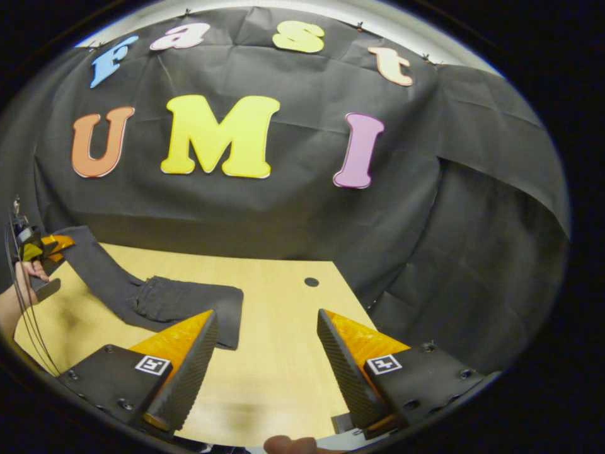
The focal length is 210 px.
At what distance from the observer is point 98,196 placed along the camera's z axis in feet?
1.552

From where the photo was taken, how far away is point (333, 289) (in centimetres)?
70.5

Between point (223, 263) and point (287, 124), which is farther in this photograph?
point (223, 263)

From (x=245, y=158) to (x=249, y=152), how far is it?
2.4cm

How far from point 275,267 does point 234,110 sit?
2.155 feet

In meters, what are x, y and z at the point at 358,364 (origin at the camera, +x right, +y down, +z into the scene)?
(0.031, 0.074, 0.074)

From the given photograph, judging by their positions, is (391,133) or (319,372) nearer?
(319,372)

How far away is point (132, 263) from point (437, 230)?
4.285 ft

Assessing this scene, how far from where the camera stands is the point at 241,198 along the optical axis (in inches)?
25.41

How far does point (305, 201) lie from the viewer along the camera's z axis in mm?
706

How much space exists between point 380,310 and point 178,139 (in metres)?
1.373

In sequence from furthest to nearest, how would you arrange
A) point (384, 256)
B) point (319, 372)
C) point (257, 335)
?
1. point (384, 256)
2. point (257, 335)
3. point (319, 372)

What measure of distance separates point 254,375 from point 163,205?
26.08 inches

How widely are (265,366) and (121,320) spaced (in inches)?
16.12

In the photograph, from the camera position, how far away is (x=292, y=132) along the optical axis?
0.589 metres

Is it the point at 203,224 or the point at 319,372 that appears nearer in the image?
the point at 319,372

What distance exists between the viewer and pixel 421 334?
802 millimetres

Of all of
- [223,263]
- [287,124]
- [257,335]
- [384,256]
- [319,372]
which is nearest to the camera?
[319,372]

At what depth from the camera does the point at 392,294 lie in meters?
1.010

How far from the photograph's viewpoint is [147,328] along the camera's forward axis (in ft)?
1.087

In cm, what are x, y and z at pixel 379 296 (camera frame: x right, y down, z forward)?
(47.5, 46.1, 108.5)

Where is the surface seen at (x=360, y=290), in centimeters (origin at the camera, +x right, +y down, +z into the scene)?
(32.3, 37.7, 100.3)

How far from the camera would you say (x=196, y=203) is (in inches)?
24.09
